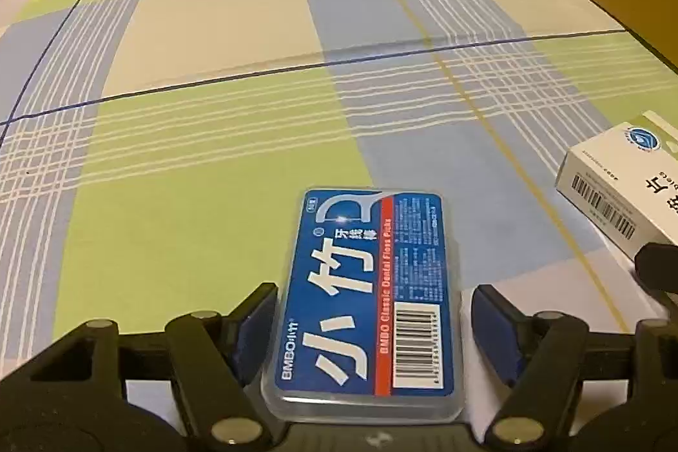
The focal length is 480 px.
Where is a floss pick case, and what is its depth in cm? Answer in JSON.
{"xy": [367, 300], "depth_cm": 13.1}
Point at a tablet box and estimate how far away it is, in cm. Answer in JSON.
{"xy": [660, 191], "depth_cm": 17.8}
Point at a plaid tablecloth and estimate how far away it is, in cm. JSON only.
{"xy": [189, 55], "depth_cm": 29.3}
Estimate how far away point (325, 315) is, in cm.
12.7
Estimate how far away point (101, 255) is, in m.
0.181
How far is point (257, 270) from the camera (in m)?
0.181
